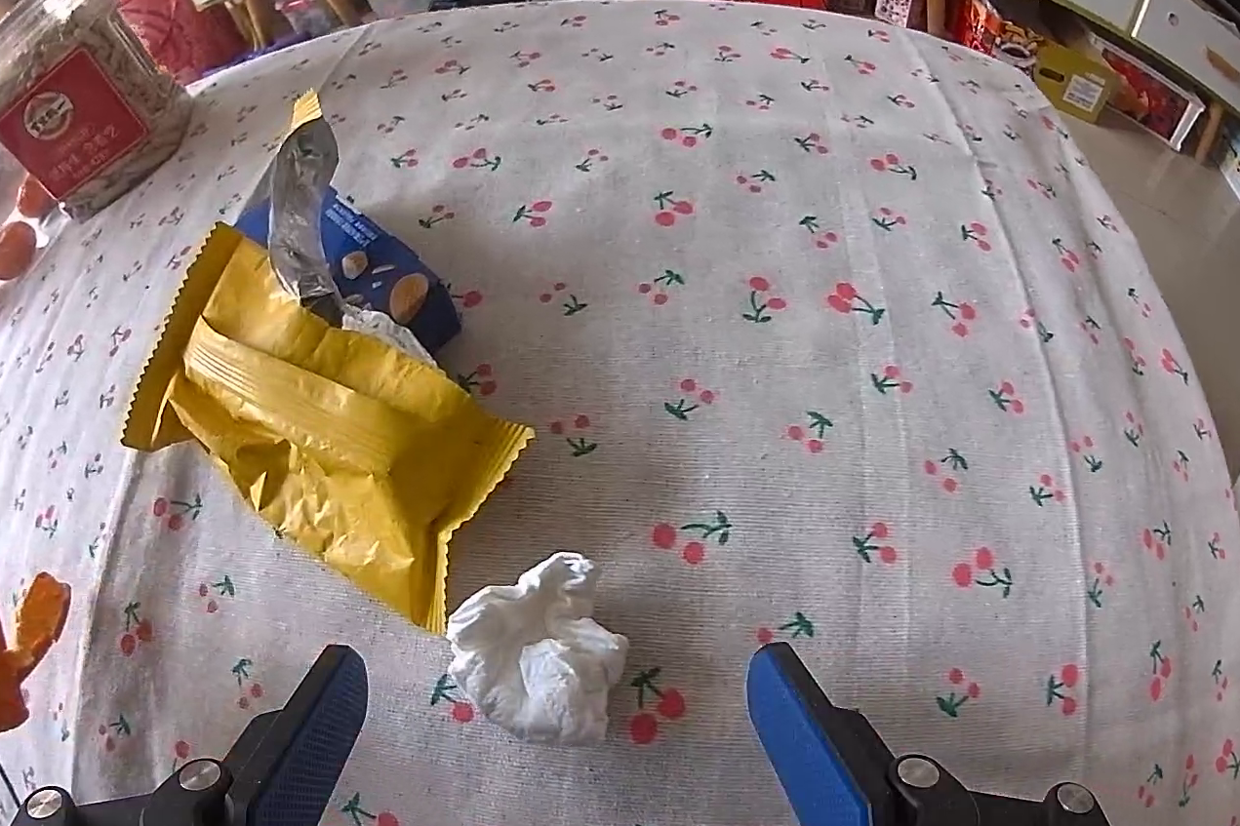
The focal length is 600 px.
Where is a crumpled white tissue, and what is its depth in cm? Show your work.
Location: (540, 649)
Endpoints: (503, 584), (581, 745)
Apparent size = √((581 − 503)² + (745 − 584)²) = 179 px
Real size ≈ 3.7 cm
Distance from the camera = focal length × real size ÷ apparent size = 600 × 3.7 ÷ 179 = 12.4 cm
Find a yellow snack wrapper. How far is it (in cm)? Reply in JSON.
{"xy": [332, 434], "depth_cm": 13.2}
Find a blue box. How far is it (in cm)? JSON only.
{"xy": [384, 278], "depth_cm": 15.4}
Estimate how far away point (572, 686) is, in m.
0.116
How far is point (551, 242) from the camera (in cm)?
18.0
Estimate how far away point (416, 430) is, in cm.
13.1
